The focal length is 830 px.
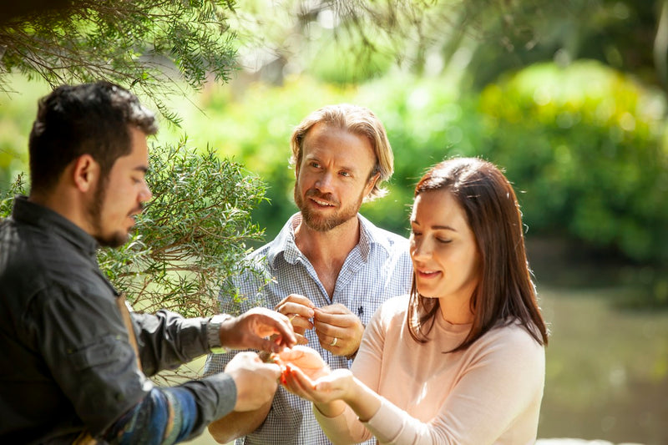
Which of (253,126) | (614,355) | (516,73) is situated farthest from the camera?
(516,73)

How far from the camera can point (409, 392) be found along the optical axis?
106 inches

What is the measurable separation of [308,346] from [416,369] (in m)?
0.69

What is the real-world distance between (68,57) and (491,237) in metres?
1.75

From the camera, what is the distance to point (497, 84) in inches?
611

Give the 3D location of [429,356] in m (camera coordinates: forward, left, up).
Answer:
(2.73, -0.32, -0.44)

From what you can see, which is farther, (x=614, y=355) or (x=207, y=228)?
(x=614, y=355)

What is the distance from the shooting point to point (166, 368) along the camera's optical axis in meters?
2.37

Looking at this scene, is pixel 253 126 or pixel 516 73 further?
pixel 516 73

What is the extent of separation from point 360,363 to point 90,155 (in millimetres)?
1260

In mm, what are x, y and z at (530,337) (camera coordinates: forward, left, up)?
(2596, -617, -362)

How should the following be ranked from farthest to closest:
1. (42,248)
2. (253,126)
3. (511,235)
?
(253,126)
(511,235)
(42,248)

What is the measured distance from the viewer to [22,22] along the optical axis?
9.87ft

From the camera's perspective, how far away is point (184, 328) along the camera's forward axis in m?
2.34

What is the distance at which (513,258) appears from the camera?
2.70 meters

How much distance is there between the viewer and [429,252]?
8.65 ft

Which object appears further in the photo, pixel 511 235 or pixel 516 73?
pixel 516 73

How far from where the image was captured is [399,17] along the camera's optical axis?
3.95m

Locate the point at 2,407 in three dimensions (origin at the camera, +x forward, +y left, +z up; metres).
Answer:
(1.87, 0.75, -0.42)

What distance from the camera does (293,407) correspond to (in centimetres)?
322

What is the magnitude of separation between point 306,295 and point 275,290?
0.44 feet

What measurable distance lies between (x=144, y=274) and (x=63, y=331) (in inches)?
45.3

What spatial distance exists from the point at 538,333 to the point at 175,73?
202 centimetres
